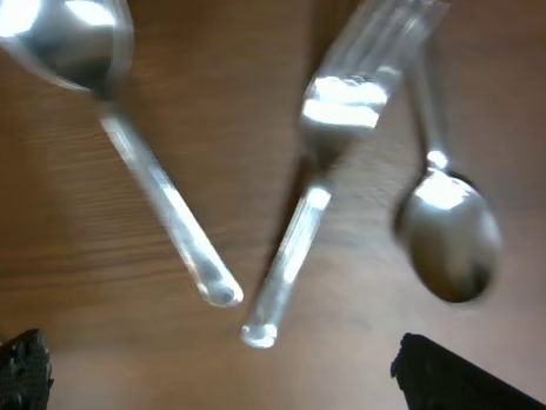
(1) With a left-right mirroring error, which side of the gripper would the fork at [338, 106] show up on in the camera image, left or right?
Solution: left
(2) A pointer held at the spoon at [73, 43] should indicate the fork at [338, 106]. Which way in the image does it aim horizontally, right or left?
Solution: right
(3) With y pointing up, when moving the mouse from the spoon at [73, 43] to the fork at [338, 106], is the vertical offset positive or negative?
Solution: negative
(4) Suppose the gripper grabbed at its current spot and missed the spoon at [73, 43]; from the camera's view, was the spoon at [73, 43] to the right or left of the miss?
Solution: left
